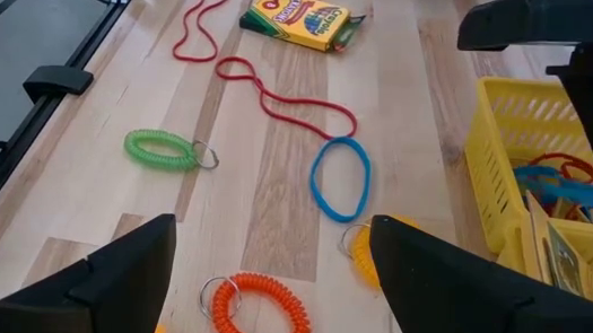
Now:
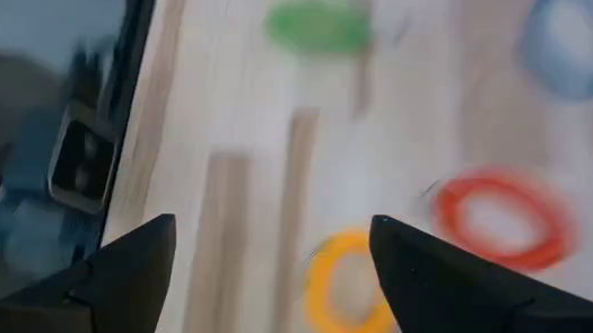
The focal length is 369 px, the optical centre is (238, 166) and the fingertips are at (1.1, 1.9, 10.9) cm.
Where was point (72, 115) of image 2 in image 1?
out of view
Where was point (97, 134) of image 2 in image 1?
out of view
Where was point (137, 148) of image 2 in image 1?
out of view
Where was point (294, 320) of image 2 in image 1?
out of view
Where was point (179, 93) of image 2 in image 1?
[39, 188]
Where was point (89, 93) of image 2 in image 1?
out of view
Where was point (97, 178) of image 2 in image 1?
out of view
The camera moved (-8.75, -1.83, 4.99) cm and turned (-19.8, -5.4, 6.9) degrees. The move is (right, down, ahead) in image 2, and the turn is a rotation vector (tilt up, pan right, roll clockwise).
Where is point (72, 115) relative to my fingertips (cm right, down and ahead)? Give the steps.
In image 1: out of view, so can't triangulate
Depth ≈ 17.7 cm
Right of the camera = (x − centre x) × depth ÷ focal length = (72 − 238) × 17.7 ÷ 369 = -8.0 cm
Down from the camera = (y − centre y) × depth ÷ focal length = (115 − 166) × 17.7 ÷ 369 = -2.4 cm
From the fingertips = (right, down, depth) − fingertips = (-8.0, -2.4, 17.7) − (1.1, 1.9, 10.9) = (-9.1, -4.3, 6.8) cm
Between the fingers? no
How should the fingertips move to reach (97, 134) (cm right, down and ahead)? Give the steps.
In image 1: out of view, so can't triangulate
Depth ≈ 19.4 cm
Right of the camera = (x − centre x) × depth ÷ focal length = (97 − 238) × 19.4 ÷ 369 = -7.4 cm
Down from the camera = (y − centre y) × depth ÷ focal length = (134 − 166) × 19.4 ÷ 369 = -1.7 cm
From the fingertips = (right, down, depth) − fingertips = (-7.4, -1.7, 19.4) − (1.1, 1.9, 10.9) = (-8.5, -3.6, 8.5) cm
Between the fingers? no
